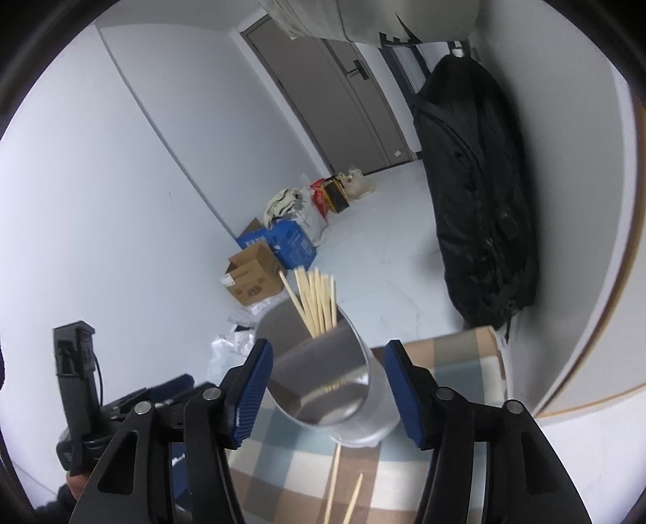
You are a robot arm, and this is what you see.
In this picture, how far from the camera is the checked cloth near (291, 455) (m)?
Looking through the camera, the checked cloth near (291, 455) is about 0.287 m away.
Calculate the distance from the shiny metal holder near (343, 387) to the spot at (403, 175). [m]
The distance separating the shiny metal holder near (343, 387) and the spot at (403, 175) is roughly 2.025 m.
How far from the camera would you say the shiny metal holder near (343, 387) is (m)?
Seen from the camera, the shiny metal holder near (343, 387) lies at a depth of 0.218 m.
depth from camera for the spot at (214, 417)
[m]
The z-distance from the camera to the spot at (214, 417) is 0.065 m.
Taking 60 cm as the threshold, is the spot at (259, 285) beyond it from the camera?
Yes
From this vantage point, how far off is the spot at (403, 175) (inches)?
Looking through the camera, the spot at (403, 175) is about 74.2 in away.
